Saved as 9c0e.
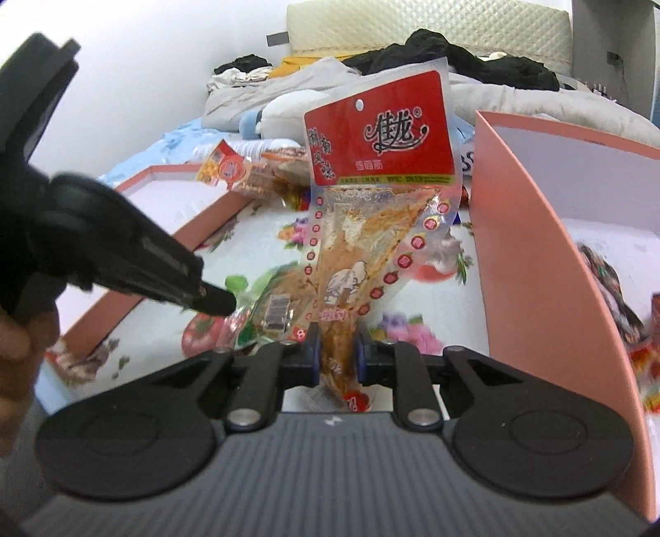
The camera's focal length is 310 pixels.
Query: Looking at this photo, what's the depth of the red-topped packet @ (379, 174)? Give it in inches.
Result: 5.3 inches
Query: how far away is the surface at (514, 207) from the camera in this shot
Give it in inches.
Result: 6.0 inches
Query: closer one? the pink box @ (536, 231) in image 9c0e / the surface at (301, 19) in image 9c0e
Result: the pink box @ (536, 231) in image 9c0e
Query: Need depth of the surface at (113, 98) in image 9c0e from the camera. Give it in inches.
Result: 41.0 inches
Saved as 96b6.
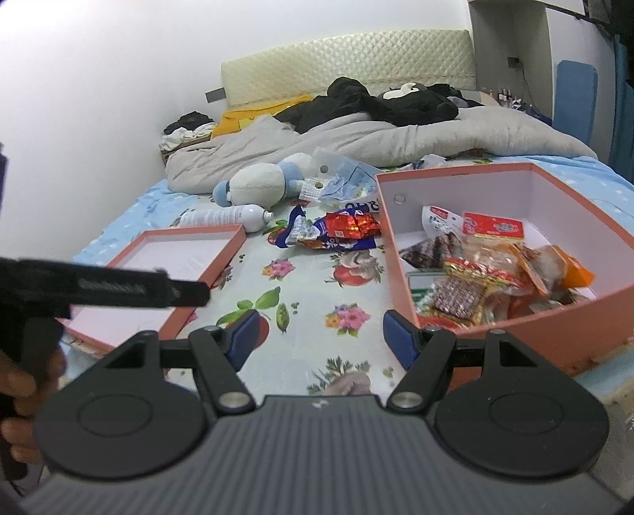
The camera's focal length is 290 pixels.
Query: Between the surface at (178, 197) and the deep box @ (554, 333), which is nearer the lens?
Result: the deep box @ (554, 333)
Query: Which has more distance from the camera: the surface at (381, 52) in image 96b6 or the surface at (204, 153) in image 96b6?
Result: the surface at (381, 52) in image 96b6
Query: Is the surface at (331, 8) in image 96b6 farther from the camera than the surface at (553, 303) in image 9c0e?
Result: yes
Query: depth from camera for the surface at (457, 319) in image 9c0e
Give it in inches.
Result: 8.5 inches
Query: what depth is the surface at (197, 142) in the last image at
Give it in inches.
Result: 70.8 inches
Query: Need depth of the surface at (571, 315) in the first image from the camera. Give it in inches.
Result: 3.0 inches
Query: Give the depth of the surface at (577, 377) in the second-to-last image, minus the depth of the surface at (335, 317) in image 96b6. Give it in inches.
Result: -12.3 inches
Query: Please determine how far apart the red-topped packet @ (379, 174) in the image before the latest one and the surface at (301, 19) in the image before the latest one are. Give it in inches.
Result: 81.1 inches
